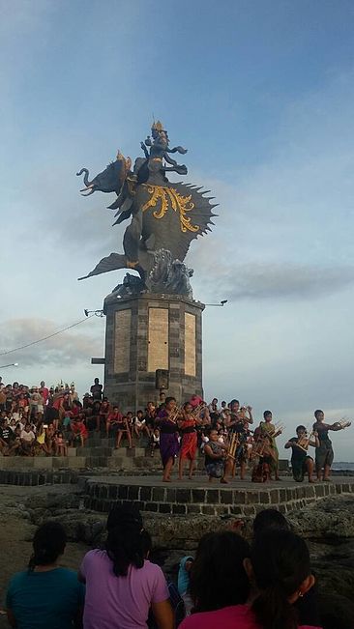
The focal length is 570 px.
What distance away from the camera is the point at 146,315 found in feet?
82.9

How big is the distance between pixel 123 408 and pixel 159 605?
856 inches

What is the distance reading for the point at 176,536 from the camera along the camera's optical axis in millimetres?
8766

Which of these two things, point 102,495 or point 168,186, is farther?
point 168,186

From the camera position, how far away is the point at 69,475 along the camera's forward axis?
14.9 m

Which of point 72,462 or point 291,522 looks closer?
point 291,522

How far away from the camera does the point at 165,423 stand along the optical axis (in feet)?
37.8

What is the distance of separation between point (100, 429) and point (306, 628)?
19015 millimetres

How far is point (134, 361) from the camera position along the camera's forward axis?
2478 cm

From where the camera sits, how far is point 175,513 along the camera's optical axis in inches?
379

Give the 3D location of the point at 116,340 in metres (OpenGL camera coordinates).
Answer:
(-2.72, -1.17, -25.64)

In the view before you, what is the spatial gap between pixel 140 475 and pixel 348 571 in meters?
9.26

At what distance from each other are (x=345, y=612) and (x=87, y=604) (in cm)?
192

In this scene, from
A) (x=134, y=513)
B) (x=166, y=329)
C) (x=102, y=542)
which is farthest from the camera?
(x=166, y=329)

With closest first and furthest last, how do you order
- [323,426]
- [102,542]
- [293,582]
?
[293,582] → [102,542] → [323,426]

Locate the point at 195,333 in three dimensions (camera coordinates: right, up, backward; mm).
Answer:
(877, -900, -26516)

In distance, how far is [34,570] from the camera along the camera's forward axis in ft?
11.1

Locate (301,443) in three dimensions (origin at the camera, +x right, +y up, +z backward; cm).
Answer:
(277, -287, -1271)

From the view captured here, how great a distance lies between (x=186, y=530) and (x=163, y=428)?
3001 mm

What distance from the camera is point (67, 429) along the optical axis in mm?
20391

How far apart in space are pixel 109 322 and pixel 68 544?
1770 cm

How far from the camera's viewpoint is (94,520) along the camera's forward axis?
9203 mm

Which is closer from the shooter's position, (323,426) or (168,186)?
(323,426)
